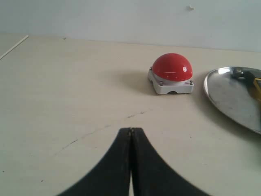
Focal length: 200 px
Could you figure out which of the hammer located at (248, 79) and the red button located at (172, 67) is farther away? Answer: That would be the hammer.
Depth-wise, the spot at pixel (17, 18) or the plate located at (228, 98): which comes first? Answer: The plate located at (228, 98).
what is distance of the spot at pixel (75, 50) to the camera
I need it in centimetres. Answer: 63.6 cm, roughly.
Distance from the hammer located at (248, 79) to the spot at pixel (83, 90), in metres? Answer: roughly 0.416 m
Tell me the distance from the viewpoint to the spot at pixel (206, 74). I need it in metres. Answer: The camera is 0.546 m from the spot at pixel (206, 74).
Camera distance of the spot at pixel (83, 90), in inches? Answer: About 18.2 in.
